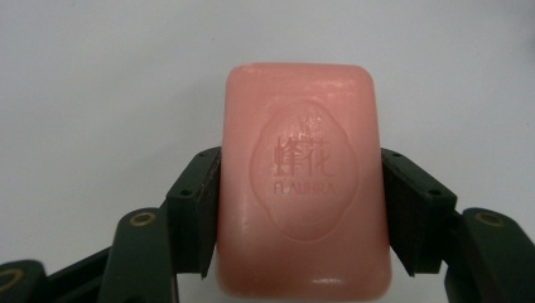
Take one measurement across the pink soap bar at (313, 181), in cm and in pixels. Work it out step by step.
True span ≈ 4.9 cm
Edge pixels: (221, 181), (381, 181)
Span in the image = 381 − 221 = 160 px
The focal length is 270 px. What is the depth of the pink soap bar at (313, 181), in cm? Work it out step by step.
Depth = focal length × true span ÷ span in the image = 270 × 4.9 ÷ 160 = 8.3 cm
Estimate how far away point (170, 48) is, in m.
0.145
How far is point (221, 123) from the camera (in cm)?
13.5
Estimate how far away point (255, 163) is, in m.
0.082
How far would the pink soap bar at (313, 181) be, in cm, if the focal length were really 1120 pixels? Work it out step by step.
Depth = focal length × true span ÷ span in the image = 1120 × 4.9 ÷ 160 = 34.3 cm
